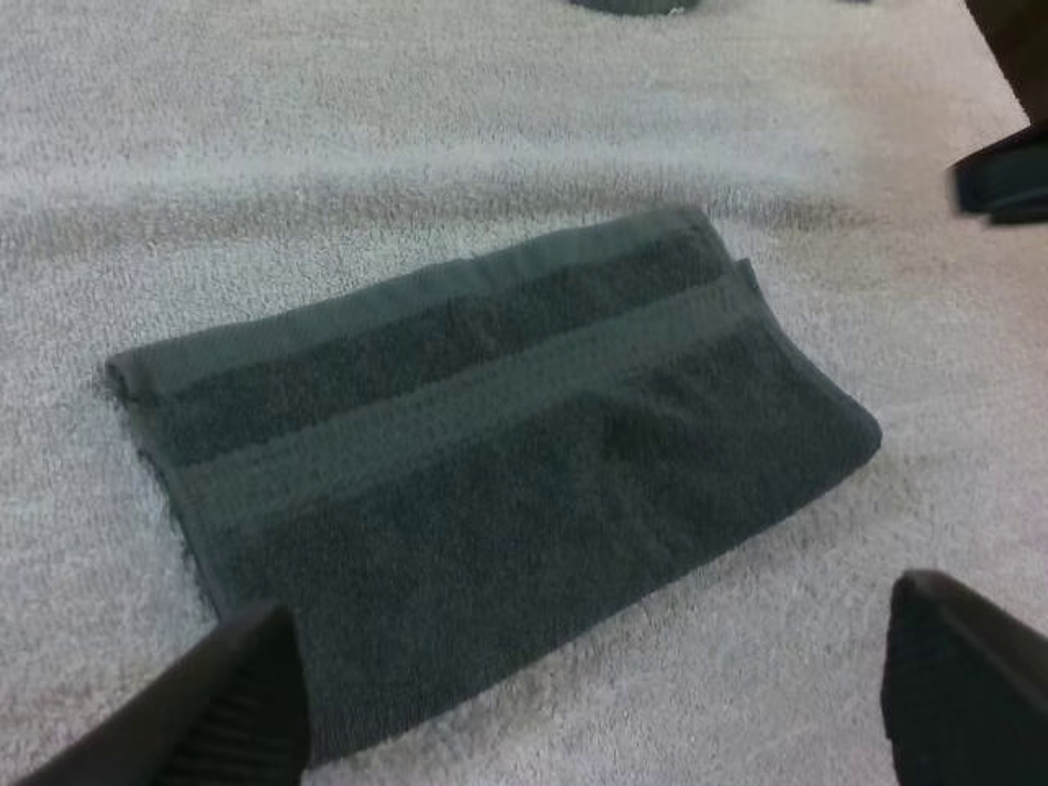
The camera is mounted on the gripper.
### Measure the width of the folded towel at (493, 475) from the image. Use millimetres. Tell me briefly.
The physical width of the folded towel at (493, 475) comes out to 155 mm.

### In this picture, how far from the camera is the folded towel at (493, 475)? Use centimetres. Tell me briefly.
The distance from the camera to the folded towel at (493, 475) is 38.1 cm.

